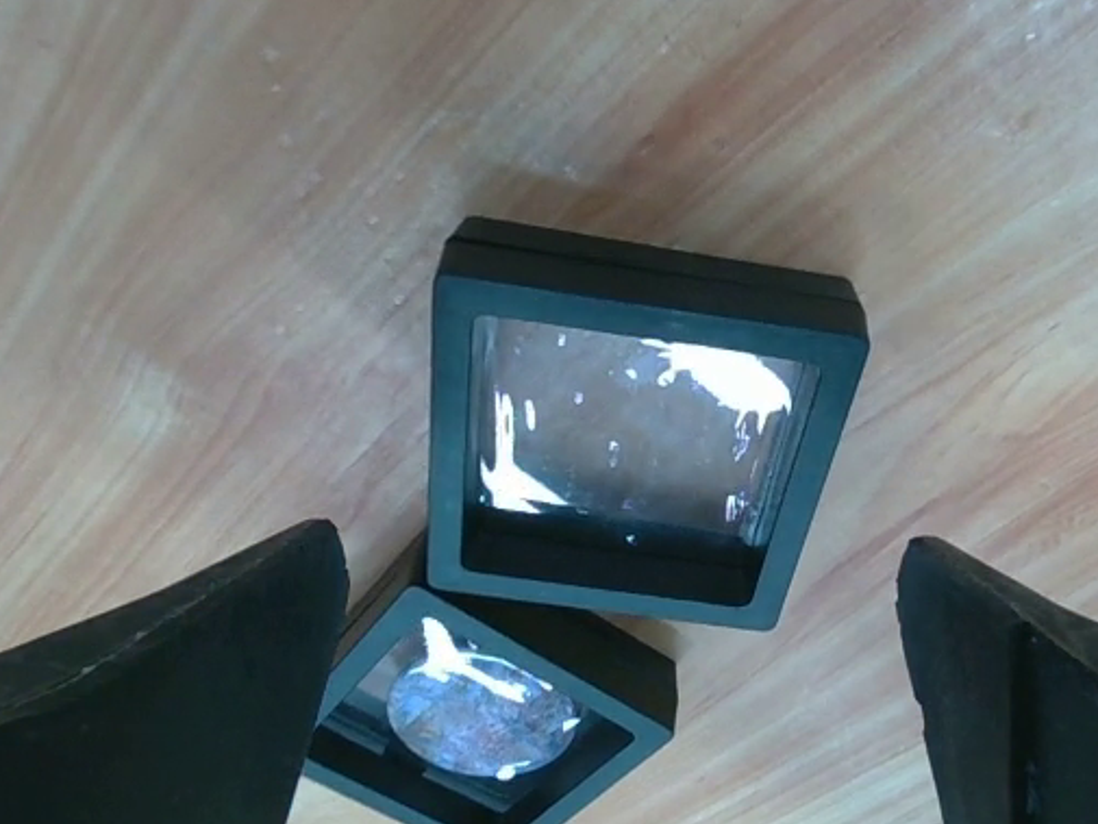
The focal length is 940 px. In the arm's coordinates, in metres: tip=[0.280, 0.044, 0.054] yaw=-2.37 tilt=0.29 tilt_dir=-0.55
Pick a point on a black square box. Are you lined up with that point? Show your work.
Black square box: at (705, 370)
Going straight down, the gripper lands at: (631, 455)
Error right in the picture ≈ 0.012 m
Error up in the picture ≈ 0.019 m
Picture right, in the arm's axes = (cos(yaw), sin(yaw)) = (cos(-2.37), sin(-2.37)) = (-0.717, -0.697)
Picture up, in the arm's axes = (-sin(yaw), cos(yaw)) = (0.697, -0.717)
Move = error right × picture right + error up × picture up = 0.012 × (-0.717, -0.697) + 0.019 × (0.697, -0.717) = (0.005, -0.022) m
New position = tip + move = (0.280, 0.044) + (0.005, -0.022) = (0.285, 0.022) m
Distance to move = √(0.005² + (-0.022)²) = 0.023 m
Lined up (within 0.02 m)? 0.023 ≥ 0.02, so no
